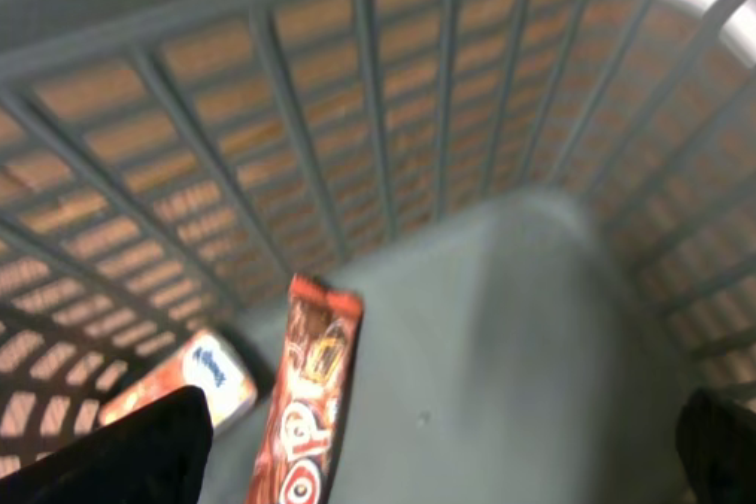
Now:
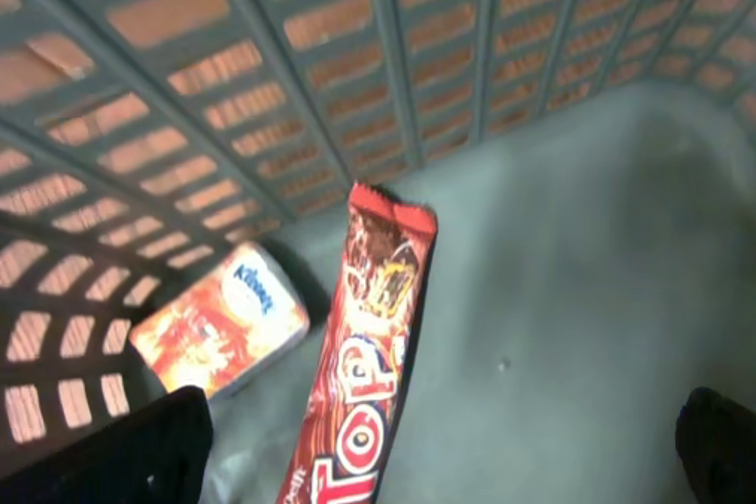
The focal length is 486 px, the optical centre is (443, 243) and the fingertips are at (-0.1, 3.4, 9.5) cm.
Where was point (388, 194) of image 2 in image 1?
[322, 283]
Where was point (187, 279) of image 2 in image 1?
[150, 364]
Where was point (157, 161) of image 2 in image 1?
[138, 267]
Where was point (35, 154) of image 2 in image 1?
[53, 266]
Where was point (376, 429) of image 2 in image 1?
[313, 480]
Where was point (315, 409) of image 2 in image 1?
[261, 469]
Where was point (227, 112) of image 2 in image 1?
[194, 230]
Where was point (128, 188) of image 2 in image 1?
[115, 288]
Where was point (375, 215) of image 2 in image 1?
[311, 300]
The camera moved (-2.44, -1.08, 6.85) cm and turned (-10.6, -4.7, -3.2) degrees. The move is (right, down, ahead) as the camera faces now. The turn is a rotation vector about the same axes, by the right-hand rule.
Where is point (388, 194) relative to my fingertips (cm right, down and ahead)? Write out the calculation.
Match in image 1: (322, 283)
Lens distortion: small
With the camera's turn undone = (322, 283) rotated by (10.6, 4.7, 3.2) degrees = (364, 187)
Parallax in x = 364 - 388 = -24 px
Pixels from centre = 364 - 443 = -79 px
Depth = (focal length * move right - pixels from centre * move ahead) / parallax = (486 * (-2.44) - (-79) * 6.85) / (-24) = (-1185.84 - (-541.15)) / (-24) = -644.69 / (-24) = 26.9 cm
Right of the camera = (x - centre x) * depth / focal length = (388 - 443) * 26.9 / 486 = -3.0 cm
Down from the camera = (y - centre y) * depth / focal length = (194 - 243) * 26.9 / 486 = -2.7 cm
Offset = (right, down, depth) - fingertips = (-3.0, -2.7, 26.9) - (-0.1, 3.4, 9.5) = (-2.9, -6.1, 17.4) cm
If I closed now, would that point be between the fingertips? no
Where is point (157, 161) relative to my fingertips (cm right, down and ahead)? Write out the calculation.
Match in image 1: (138, 267)
Lens distortion: small
With the camera's turn undone = (138, 267) rotated by (10.6, 4.7, 3.2) degrees = (190, 162)
Parallax in x = 190 - 157 = 33 px
Pixels from centre = 190 - 443 = -253 px
Depth = (focal length * move right - pixels from centre * move ahead) / parallax = (486 * (-2.44) - (-253) * 6.85) / 33 = (-1185.84 - (-1733.05)) / 33 = 547.21 / 33 = 16.6 cm
Right of the camera ≈ -9.9 cm
Down from the camera ≈ -2.8 cm
Offset = (right, down, depth) - fingertips = (-9.9, -2.8, 16.6) - (-0.1, 3.4, 9.5) = (-9.8, -6.2, 7.1) cm
If I closed now, would that point be between the fingertips? no
